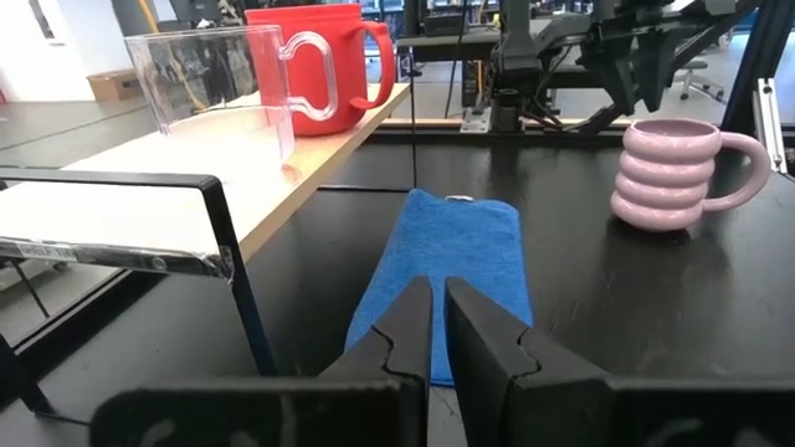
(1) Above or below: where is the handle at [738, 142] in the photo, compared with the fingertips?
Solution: The handle at [738, 142] appears above the fingertips in the photo.
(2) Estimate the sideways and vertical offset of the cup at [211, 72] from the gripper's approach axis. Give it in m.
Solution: To line the gripper up with the cup at [211, 72] in its own frame, it should move 0.097 m to the left and 0.060 m up.
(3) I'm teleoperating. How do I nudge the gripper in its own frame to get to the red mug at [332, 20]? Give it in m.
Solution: Move the gripper 0.059 m to the left, 0.097 m up and 0.219 m forward.
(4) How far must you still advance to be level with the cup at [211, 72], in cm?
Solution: About 9.9 cm.
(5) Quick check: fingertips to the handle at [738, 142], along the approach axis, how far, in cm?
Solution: About 30.8 cm.
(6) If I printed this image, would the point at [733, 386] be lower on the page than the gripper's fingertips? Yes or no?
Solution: Yes.
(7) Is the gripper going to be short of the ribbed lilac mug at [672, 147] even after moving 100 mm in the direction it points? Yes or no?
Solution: yes
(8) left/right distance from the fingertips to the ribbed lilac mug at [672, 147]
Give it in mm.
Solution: Around 254 mm to the right.
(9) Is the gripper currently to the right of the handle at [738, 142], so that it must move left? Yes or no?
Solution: no
